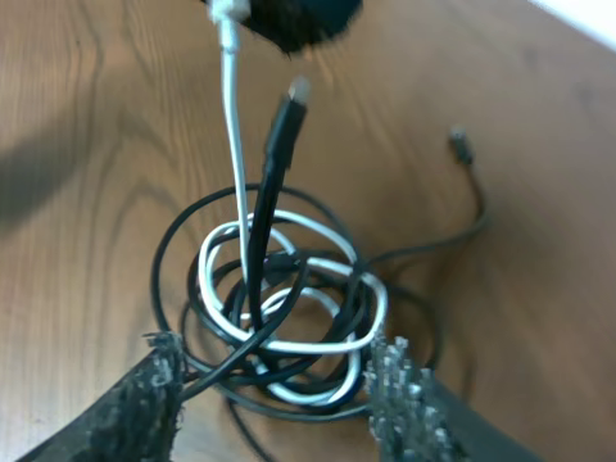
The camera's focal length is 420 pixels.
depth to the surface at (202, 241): 321 mm
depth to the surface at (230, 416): 244 mm
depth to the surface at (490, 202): 359 mm
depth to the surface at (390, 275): 310 mm
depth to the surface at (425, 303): 298 mm
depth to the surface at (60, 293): 287 mm
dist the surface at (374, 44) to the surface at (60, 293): 442 mm
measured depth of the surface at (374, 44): 516 mm
